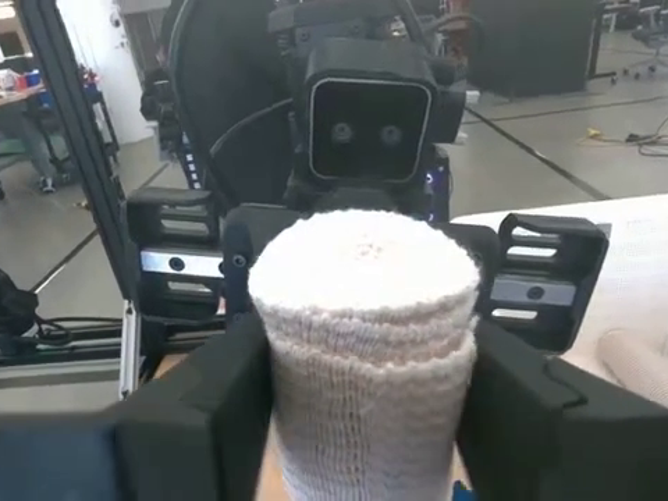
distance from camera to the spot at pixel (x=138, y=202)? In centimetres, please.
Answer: It's 17.0 centimetres away.
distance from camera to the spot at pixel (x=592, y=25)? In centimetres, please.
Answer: It's 480.1 centimetres away.
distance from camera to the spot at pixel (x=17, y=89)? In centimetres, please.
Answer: It's 358.3 centimetres away.
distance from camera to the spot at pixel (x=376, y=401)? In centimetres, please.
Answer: It's 7.8 centimetres away.
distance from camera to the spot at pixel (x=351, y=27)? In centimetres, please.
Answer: It's 22.0 centimetres away.
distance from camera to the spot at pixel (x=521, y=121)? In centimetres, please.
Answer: It's 458.5 centimetres away.
